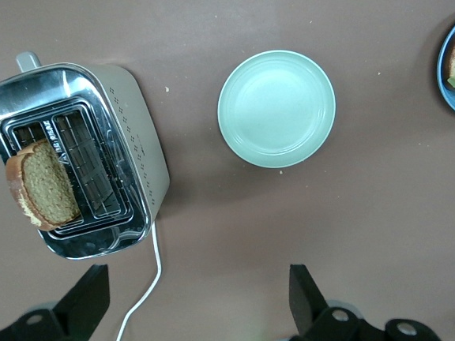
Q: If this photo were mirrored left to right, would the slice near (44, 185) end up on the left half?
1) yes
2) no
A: 2)
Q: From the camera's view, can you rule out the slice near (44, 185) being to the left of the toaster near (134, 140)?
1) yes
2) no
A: 2)
